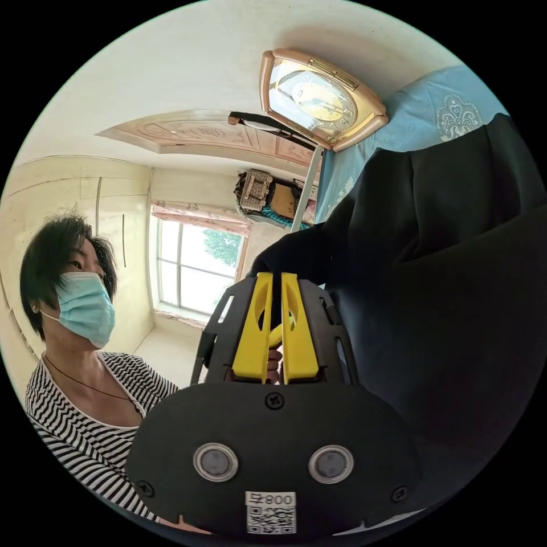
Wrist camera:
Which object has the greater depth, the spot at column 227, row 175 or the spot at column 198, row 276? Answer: The spot at column 198, row 276
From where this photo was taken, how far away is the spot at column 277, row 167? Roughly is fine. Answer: About 1.6 metres
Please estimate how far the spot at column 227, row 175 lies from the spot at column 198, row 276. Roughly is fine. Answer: About 2.4 metres
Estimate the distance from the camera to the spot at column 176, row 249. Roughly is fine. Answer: About 3.4 metres
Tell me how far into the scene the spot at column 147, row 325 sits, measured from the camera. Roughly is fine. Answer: About 3.5 metres
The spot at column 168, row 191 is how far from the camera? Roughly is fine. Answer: About 2.6 metres
